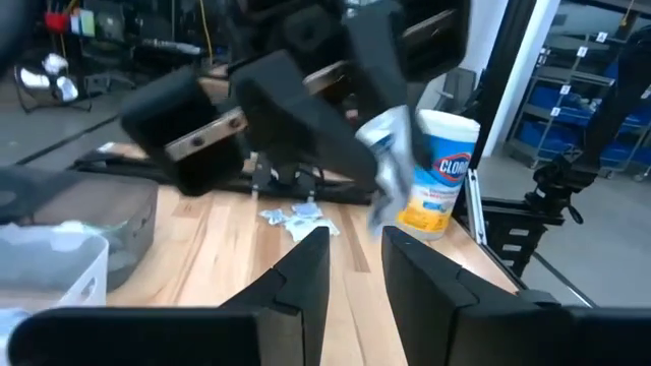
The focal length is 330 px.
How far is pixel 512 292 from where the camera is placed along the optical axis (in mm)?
488

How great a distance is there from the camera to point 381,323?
15.28 inches

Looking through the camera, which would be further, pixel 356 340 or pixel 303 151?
pixel 356 340

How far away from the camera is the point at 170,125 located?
0.527 feet

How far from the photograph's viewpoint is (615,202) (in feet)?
12.482

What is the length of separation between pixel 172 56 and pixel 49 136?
5.378 feet

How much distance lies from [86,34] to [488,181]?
15.159ft

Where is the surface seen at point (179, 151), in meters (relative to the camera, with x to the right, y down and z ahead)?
(-0.077, -0.018, 0.170)

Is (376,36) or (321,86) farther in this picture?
(321,86)

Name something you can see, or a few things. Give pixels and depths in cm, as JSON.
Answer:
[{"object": "pale packet", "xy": [392, 153], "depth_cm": 13.2}]

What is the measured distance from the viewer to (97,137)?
3.062 metres

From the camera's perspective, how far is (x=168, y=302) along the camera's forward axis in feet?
1.193

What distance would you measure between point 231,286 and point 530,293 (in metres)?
0.421

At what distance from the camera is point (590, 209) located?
345.2cm

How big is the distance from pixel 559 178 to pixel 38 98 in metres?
4.506

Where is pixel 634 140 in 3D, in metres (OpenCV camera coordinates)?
(3.852, -0.568, 4.095)

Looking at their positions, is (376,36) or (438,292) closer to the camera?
(438,292)

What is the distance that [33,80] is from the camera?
3289mm
